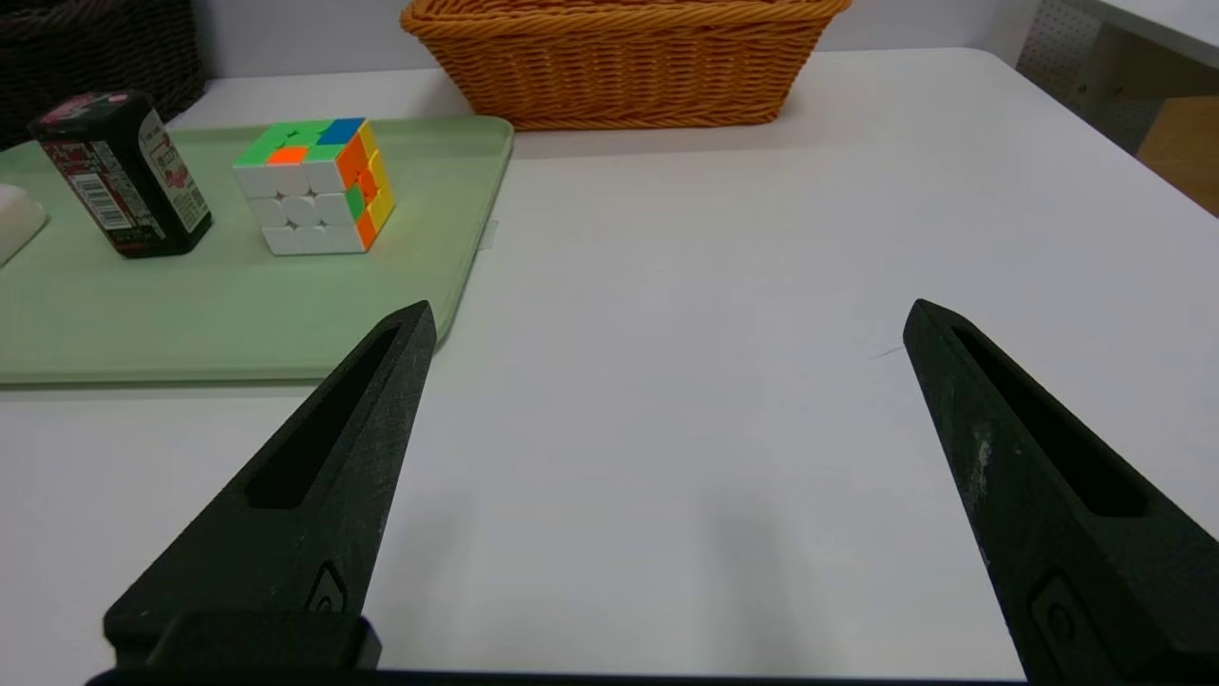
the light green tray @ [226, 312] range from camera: 30.8 centimetres.
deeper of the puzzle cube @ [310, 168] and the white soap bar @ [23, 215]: The white soap bar.
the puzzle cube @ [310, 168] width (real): 7.7 centimetres.
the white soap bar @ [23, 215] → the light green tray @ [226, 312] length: 18.6 centimetres.
